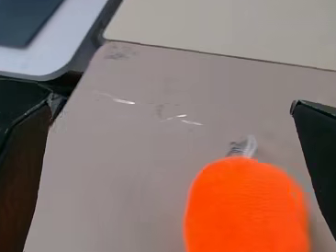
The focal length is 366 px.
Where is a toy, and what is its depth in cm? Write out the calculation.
Position in the image: (246, 244)
Opposite edges: (184, 233), (307, 233)
Size in the image = 307 - 184 = 123 px
Actual size ≈ 6.5 cm
Depth = focal length · actual size / size in the image = 366 · 6.5 / 123 = 19.3 cm
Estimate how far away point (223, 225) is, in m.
0.20
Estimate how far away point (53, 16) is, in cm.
62.6
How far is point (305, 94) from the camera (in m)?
0.28
